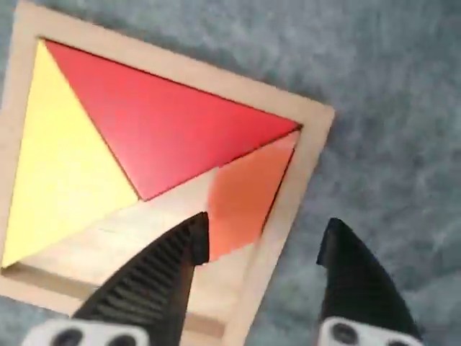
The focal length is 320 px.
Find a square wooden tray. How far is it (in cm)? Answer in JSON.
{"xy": [302, 187], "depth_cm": 13.1}
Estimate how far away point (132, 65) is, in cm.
11.9
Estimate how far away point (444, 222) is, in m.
0.14
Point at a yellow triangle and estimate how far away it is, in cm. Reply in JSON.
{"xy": [57, 179], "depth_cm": 13.0}
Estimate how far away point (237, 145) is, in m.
0.12
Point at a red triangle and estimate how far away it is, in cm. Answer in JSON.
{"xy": [158, 129], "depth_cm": 12.4}
